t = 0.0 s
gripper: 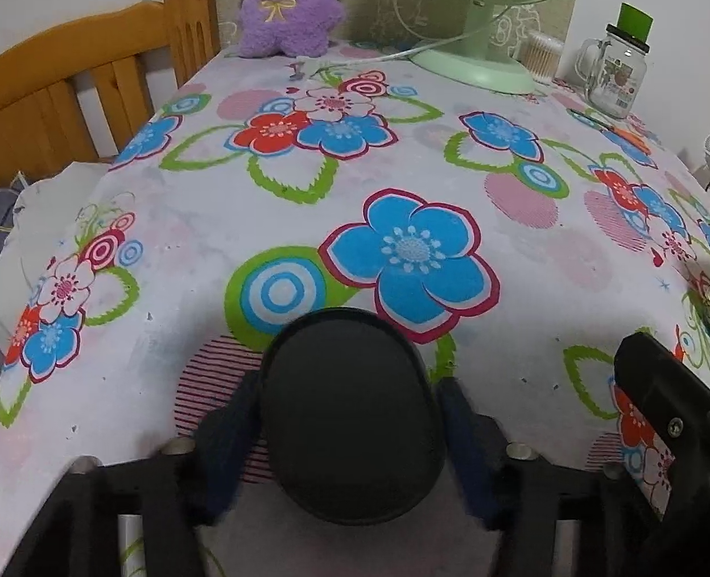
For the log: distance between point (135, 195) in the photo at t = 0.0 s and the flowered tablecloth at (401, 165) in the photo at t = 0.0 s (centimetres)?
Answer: About 17.3 centimeters
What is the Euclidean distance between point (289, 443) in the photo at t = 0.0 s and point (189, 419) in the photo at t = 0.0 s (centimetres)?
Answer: About 4.4 centimeters
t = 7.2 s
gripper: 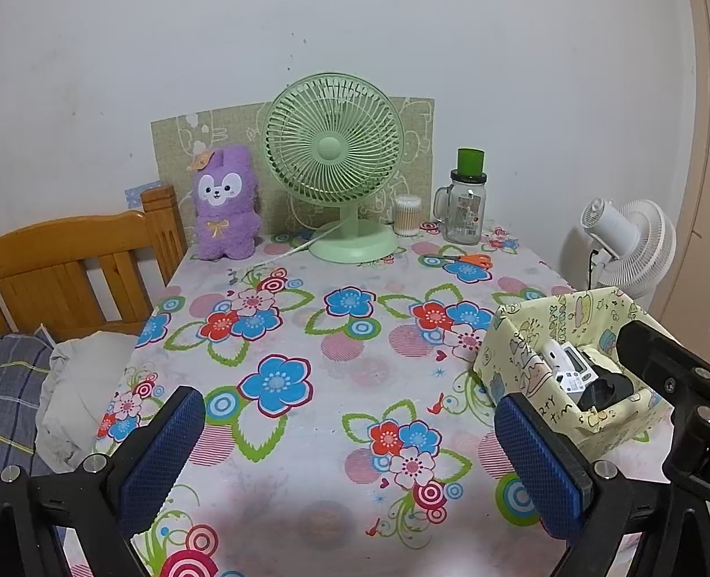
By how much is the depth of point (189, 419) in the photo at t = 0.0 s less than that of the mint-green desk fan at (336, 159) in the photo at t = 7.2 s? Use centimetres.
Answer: 36.9 centimeters
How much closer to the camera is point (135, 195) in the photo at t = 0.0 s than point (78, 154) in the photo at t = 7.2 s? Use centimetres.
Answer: 37.1 centimeters
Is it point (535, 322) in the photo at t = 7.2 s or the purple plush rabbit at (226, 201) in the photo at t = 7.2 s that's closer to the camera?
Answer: Point (535, 322) in the photo at t = 7.2 s
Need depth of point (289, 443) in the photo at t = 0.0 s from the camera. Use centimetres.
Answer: About 9.6 centimeters
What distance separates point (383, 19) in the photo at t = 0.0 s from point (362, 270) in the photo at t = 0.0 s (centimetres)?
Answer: About 46.0 centimeters
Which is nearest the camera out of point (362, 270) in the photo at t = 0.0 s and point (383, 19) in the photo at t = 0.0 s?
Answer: Point (362, 270) in the photo at t = 0.0 s
